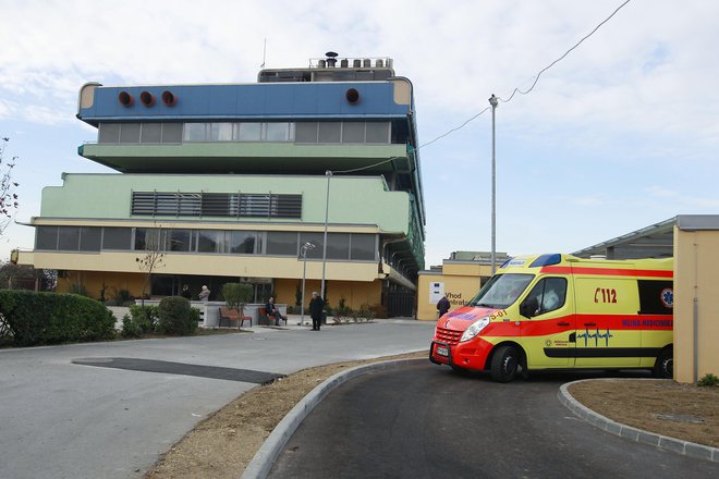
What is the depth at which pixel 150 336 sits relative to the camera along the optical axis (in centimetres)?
1786

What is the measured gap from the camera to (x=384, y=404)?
9273 millimetres

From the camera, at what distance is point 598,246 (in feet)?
62.8

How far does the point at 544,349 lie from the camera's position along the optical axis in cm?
1228

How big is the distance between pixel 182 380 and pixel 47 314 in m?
5.26

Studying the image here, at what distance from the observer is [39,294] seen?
13.5 metres

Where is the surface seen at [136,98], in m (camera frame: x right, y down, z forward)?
(-19.69, -12.47, 55.34)

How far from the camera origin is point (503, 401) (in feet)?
32.9

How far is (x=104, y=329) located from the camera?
623 inches

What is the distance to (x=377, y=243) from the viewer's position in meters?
43.8

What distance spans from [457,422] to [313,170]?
47270mm

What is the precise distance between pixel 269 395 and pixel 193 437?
2606 mm

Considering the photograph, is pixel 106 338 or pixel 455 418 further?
pixel 106 338

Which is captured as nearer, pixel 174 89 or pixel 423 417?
pixel 423 417

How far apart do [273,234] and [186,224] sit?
6.77 m

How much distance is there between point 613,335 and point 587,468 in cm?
722

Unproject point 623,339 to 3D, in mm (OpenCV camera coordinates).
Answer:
(5419, 2045, 12844)

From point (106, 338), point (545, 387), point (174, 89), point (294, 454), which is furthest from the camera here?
point (174, 89)

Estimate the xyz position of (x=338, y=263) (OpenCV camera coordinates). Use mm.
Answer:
(-1495, 1725, 44062)

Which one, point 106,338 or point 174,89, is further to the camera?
point 174,89

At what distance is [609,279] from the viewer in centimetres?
1298

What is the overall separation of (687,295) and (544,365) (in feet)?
9.70

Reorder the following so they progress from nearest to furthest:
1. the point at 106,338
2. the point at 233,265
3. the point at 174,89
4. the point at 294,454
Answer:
the point at 294,454 < the point at 106,338 < the point at 233,265 < the point at 174,89
